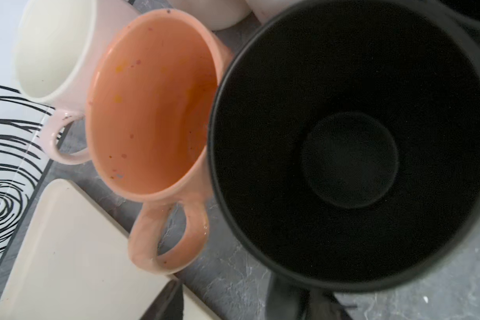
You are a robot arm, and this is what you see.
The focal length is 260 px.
To line up the gripper with the orange mug seen at column 158, row 74, which way, left or right, should the gripper be moved in the camera's view? -> left
If the gripper's lateral error is its position minus the black mug seen at column 357, row 138's, with rightward positive in the camera view, is that error negative or positive? -> negative
Taking rightward in the camera view as positive, is the sideways position of the orange mug seen at column 158, row 74 minus that of the gripper positive or negative? -> negative
